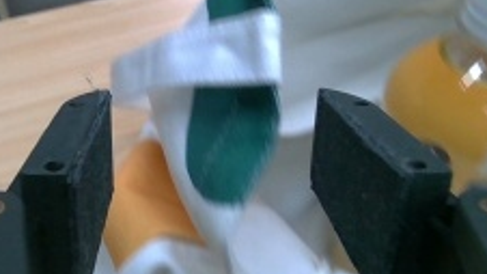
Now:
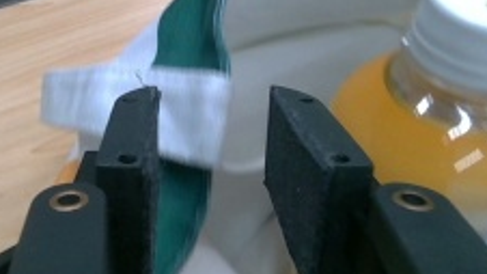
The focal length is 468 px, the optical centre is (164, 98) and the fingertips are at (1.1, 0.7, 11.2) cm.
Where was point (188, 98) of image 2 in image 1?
[247, 36]
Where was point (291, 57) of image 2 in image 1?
[338, 51]
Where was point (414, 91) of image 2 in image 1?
[467, 58]
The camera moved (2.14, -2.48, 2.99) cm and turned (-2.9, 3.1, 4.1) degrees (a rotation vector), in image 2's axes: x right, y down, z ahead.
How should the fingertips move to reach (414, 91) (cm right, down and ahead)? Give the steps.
Match in image 1: (467, 58)
Lens distortion: small
Without the rotation = (467, 58) rotated by (2.9, -3.1, -4.1) degrees = (430, 16)
Shift in y = 16 - 91 = -75 px
Pixels from centre = 16 - 98 = -82 px
Depth = (focal length × move down - pixels from centre × move ahead) / shift = (468 × (-2.48) - (-82) × 2.99) / (-75) = (-1160.64 - (-245.18)) / (-75) = -915.46 / (-75) = 12.2 cm
Right of the camera = (x - centre x) × depth / focal length = (414 - 164) × 12.2 / 468 = 6.5 cm
Down from the camera = (y - centre y) × depth / focal length = (91 - 98) × 12.2 / 468 = -0.2 cm
Offset = (right, down, depth) - fingertips = (6.5, -0.2, 12.2) - (1.1, 0.7, 11.2) = (5.4, -0.9, 1.0) cm
Is that point where the fingertips would close? no
